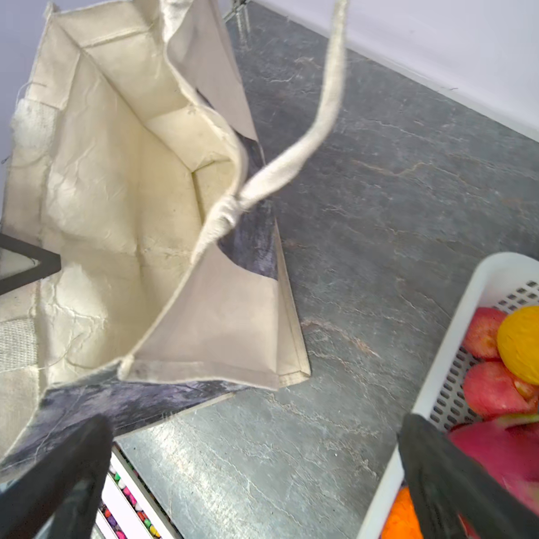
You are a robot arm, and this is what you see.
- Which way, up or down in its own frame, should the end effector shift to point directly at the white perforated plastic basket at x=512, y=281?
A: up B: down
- B
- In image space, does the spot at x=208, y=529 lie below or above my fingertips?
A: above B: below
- B
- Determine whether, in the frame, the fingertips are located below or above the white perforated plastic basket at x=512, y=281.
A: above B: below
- B
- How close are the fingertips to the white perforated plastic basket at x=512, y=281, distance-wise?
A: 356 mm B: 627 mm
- A
